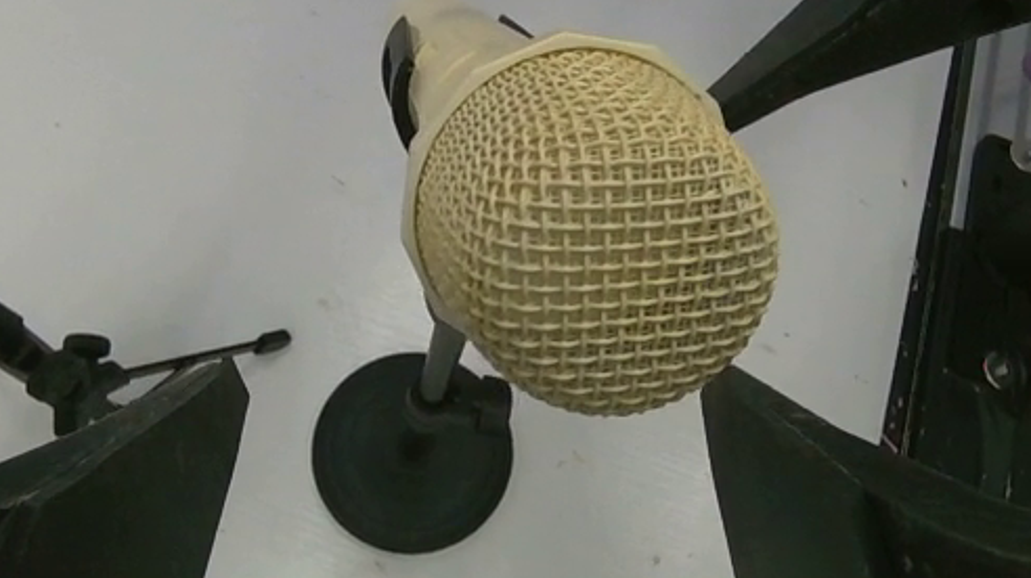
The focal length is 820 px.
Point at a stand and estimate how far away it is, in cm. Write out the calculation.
Location: (413, 451)
Edge pixels: (350, 374), (483, 519)
Size in the image = sqrt((483 - 350)^2 + (519 - 374)^2) = 197 px
Actual size ≈ 11.5 cm
Depth = focal length * actual size / size in the image = 820 * 11.5 / 197 = 47.9 cm
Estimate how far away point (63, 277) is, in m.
0.49
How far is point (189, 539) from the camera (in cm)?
12.6
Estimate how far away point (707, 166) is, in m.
0.09
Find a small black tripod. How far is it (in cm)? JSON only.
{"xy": [74, 378], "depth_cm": 32.9}
